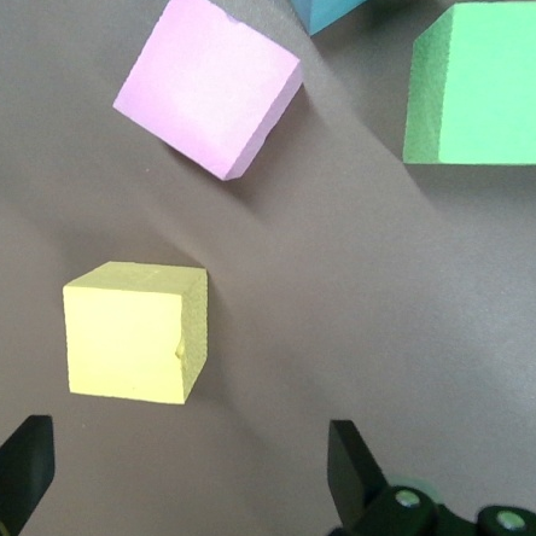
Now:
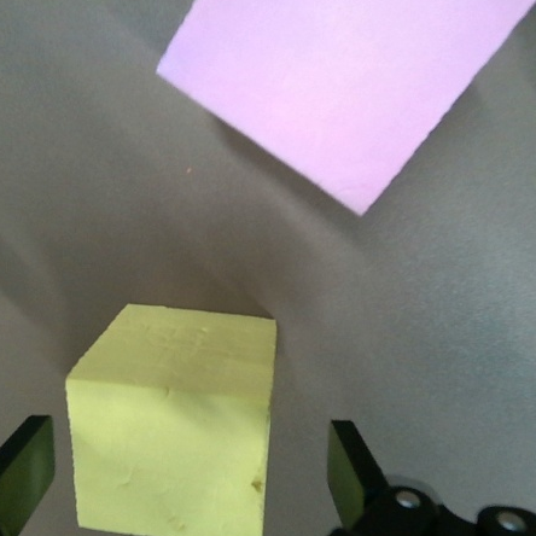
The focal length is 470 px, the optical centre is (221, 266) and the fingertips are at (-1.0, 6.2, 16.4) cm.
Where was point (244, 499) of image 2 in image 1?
[171, 365]
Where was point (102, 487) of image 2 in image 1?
[84, 361]
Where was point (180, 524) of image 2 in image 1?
[132, 386]
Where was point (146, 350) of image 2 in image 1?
[115, 278]
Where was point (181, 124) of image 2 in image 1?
[142, 142]
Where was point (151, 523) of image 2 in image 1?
[115, 386]
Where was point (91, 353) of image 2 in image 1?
[80, 278]
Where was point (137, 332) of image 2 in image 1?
[111, 272]
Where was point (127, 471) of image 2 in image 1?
[100, 349]
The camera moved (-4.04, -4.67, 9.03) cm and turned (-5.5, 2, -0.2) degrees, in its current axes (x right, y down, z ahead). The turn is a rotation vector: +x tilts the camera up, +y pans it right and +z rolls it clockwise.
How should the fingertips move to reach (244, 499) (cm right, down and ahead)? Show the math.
Match in image 1: (171, 365)
Lens distortion: small
With the camera's turn undone = (171, 365) rotated by (5.5, -2, 0.2) degrees = (155, 319)
Shift in y = 319 - 499 = -180 px
Pixels from centre = 319 - 266 = 53 px
Depth = (focal length * move down - pixels from centre * move ahead) / shift = (470 * (-4.67) - 53 * 9.03) / (-180) = (-2194.9 - 478.59) / (-180) = -2673.49 / (-180) = 14.9 cm
Right of the camera = (x - centre x) * depth / focal length = (244 - 221) * 14.9 / 470 = 0.7 cm
Down from the camera = (y - centre y) * depth / focal length = (499 - 266) * 14.9 / 470 = 7.4 cm
From the fingertips = (right, down, depth) - fingertips = (0.7, 7.4, 14.9) - (-1.0, 6.2, 16.4) = (1.7, 1.2, -1.5) cm
Would the fingertips close on that exact spot? maybe
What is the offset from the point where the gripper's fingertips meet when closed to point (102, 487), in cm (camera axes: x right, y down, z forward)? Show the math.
Match in image 1: (84, 361)
Lens distortion: small
With the camera's turn undone = (84, 361) rotated by (5.5, -2, 0.2) degrees = (68, 315)
Shift in y = 315 - 487 = -172 px
Pixels from centre = 315 - 266 = 49 px
Depth = (focal length * move down - pixels from centre * move ahead) / shift = (470 * (-4.67) - 49 * 9.03) / (-172) = (-2194.9 - 442.47) / (-172) = -2637.37 / (-172) = 15.3 cm
Right of the camera = (x - centre x) * depth / focal length = (102 - 221) * 15.3 / 470 = -3.9 cm
Down from the camera = (y - centre y) * depth / focal length = (487 - 266) * 15.3 / 470 = 7.2 cm
From the fingertips = (right, down, depth) - fingertips = (-3.9, 7.2, 15.3) - (-1.0, 6.2, 16.4) = (-2.9, 1.0, -1.1) cm
Would the fingertips close on that exact spot? maybe
